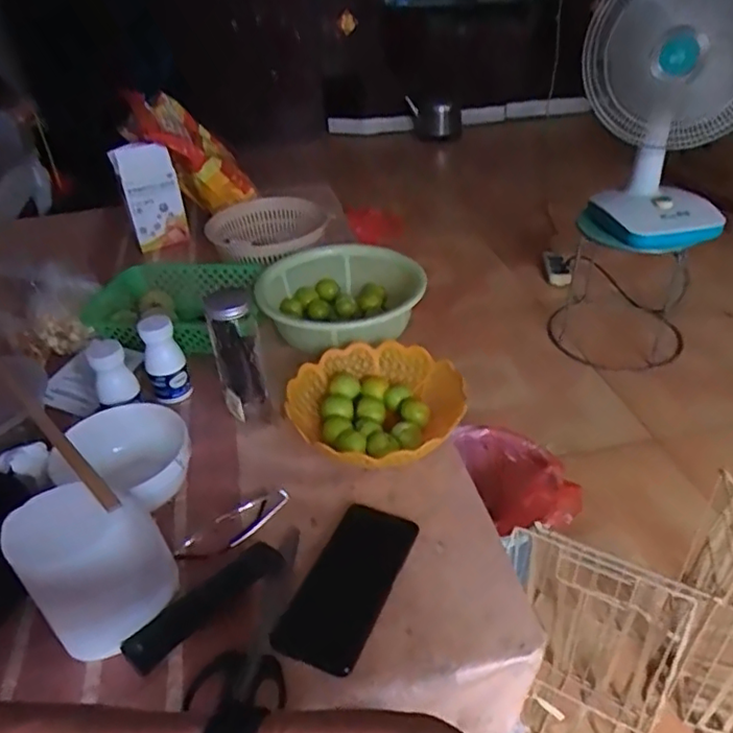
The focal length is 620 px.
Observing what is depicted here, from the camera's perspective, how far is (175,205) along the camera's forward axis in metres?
1.124

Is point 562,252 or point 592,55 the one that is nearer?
point 592,55

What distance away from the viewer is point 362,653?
1.642ft

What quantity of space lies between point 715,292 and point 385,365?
1.324m

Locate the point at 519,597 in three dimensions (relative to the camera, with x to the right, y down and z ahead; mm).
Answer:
(136, 206, 549)

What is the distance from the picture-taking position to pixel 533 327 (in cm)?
168.6

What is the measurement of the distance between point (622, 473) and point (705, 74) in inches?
30.66

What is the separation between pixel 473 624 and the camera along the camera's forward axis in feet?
1.772

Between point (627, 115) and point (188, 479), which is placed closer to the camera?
point (188, 479)

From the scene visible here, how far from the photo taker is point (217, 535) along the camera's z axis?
60.6 centimetres

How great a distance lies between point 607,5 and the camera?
1.172 metres

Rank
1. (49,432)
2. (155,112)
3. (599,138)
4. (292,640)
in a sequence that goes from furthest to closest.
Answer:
1. (599,138)
2. (155,112)
3. (49,432)
4. (292,640)

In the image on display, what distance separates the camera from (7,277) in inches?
40.09

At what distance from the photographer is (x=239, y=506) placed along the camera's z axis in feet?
2.013

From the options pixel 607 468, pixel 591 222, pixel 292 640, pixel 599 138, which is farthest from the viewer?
pixel 599 138

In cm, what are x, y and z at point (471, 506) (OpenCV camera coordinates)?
(10.6, 14.2, 62.2)

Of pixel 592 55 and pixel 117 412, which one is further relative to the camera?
pixel 592 55

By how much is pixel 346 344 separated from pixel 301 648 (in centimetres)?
37.7

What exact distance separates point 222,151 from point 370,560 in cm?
89.6

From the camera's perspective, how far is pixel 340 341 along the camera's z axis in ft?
2.610

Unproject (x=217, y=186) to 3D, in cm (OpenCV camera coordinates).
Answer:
(-26.9, -32.6, 111.5)

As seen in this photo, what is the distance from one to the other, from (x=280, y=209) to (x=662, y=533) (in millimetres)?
893

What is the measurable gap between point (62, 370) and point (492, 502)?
0.678m
